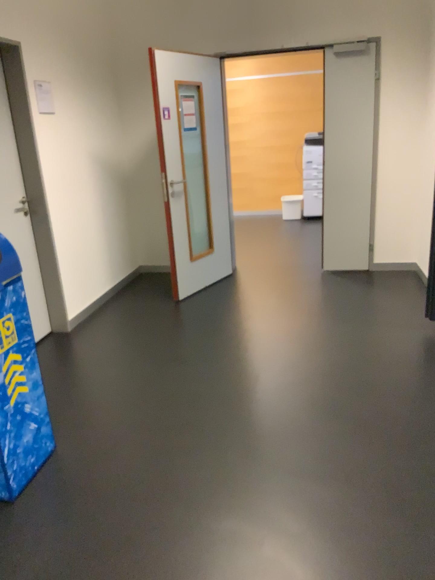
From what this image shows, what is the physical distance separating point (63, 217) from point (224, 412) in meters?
2.01

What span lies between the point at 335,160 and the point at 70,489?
3.58 m

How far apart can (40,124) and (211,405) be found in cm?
224

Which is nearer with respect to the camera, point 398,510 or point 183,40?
point 398,510

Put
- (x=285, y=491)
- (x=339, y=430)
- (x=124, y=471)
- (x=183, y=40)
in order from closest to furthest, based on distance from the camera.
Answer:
1. (x=285, y=491)
2. (x=124, y=471)
3. (x=339, y=430)
4. (x=183, y=40)

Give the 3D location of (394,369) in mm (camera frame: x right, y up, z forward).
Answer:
(1013, -488, 2773)

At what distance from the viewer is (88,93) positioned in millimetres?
4074

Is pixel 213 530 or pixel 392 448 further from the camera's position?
pixel 392 448

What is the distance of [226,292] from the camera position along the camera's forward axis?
4.36m

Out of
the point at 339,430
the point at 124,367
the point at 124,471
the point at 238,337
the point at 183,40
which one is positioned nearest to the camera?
the point at 124,471

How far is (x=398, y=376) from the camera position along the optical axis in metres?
2.69

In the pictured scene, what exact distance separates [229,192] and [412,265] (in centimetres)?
190

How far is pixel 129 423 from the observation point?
2.47m

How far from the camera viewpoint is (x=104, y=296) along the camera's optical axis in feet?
14.3

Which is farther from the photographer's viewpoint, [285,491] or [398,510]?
[285,491]

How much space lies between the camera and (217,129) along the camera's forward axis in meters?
4.45

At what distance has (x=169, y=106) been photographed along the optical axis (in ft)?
12.7

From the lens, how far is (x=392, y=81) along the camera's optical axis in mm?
4195

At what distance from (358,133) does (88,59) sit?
2.43m

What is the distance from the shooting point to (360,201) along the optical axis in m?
4.55

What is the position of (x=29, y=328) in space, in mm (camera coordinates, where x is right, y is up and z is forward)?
(-829, -199, 2156)

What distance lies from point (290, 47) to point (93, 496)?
12.7 feet

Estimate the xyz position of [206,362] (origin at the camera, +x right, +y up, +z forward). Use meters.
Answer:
(-0.07, -0.50, 3.07)
